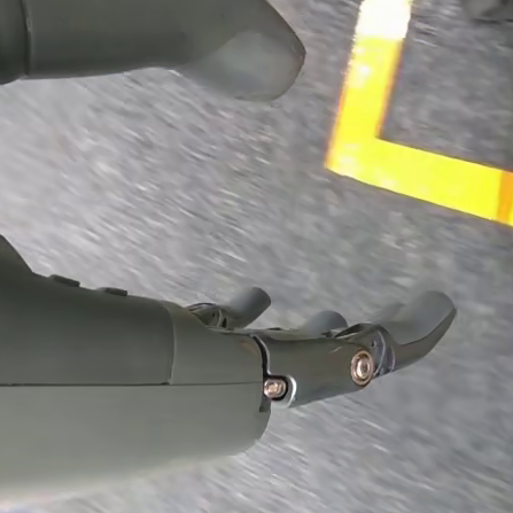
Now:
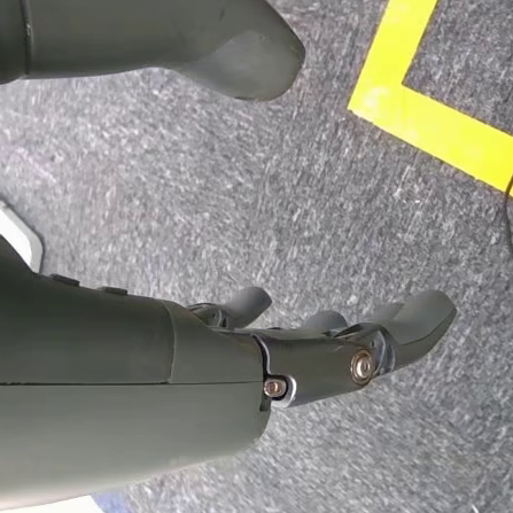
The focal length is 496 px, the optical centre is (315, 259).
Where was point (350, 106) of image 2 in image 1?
[329, 166]
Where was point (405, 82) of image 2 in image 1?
[378, 135]
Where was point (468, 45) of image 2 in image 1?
[431, 92]
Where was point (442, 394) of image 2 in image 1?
[472, 436]
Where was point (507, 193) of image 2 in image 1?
[496, 220]
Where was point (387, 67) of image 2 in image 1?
[358, 124]
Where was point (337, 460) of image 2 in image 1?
out of view
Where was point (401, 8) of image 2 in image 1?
[362, 70]
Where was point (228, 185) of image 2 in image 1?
[221, 262]
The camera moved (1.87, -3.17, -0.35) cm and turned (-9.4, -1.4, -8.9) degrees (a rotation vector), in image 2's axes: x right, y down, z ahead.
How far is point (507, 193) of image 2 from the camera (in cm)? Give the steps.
In image 1: (496, 220)
Lens distortion: small
Without the rotation = (496, 220) rotated by (9.4, 1.4, 8.9) degrees = (524, 167)
Disparity in y = 167 - 193 = -26 px
Pixels from centre = 167 - 259 = -92 px
Depth = (focal length * move down - pixels from centre * move ahead) / disparity = (496 * (-3.17) - (-92) * (-0.35)) / (-26) = (-1572.32 - 32.2) / (-26) = -1604.52 / (-26) = 61.7 cm
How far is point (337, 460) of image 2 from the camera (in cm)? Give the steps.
In image 1: out of view, so can't triangulate
Depth by eye ≈ 85.2 cm
